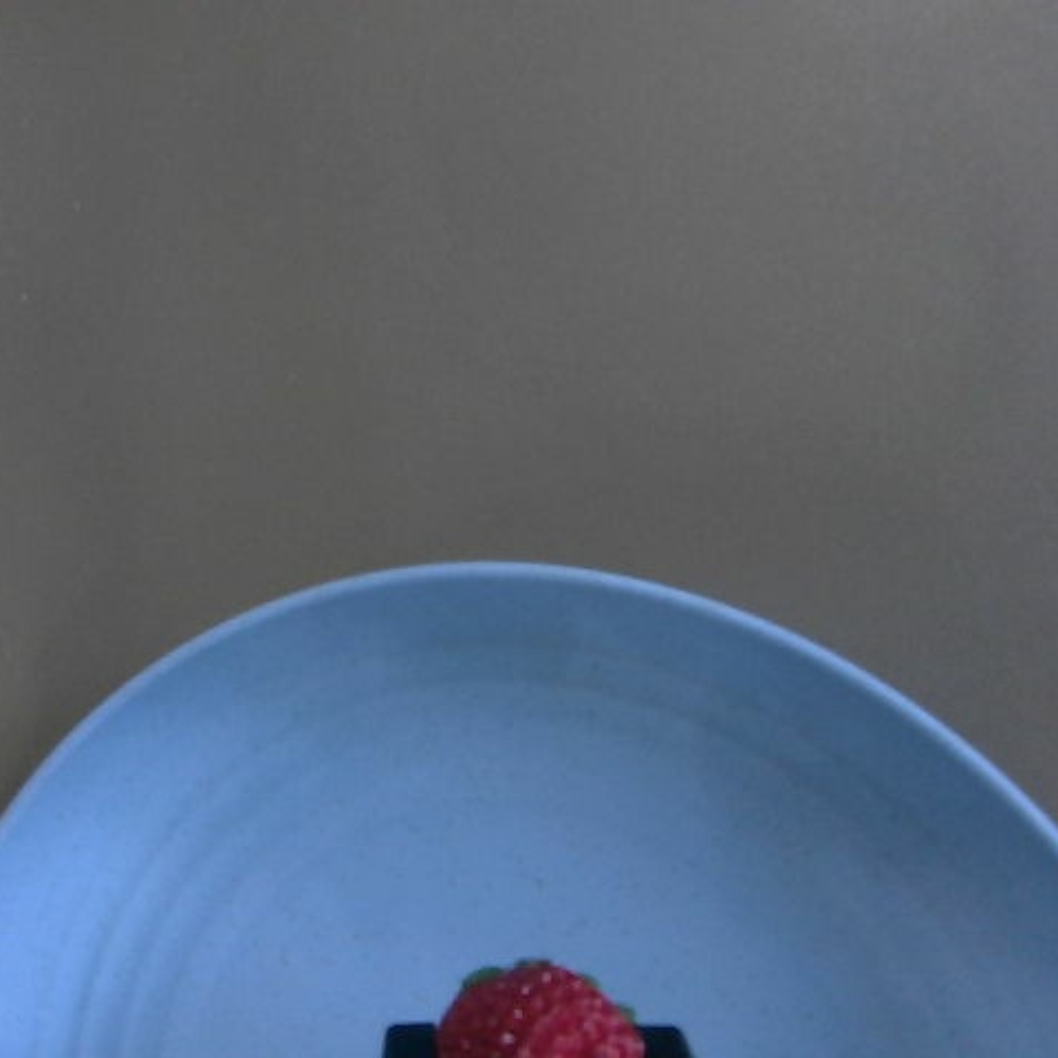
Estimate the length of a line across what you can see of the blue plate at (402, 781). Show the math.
True size ≈ 17.2 cm
Opposite edges: (7, 811), (1037, 811)
Size in the image = 1037 - 7 = 1030 px
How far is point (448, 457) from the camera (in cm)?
20.7
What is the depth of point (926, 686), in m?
0.183
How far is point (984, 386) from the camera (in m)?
0.184
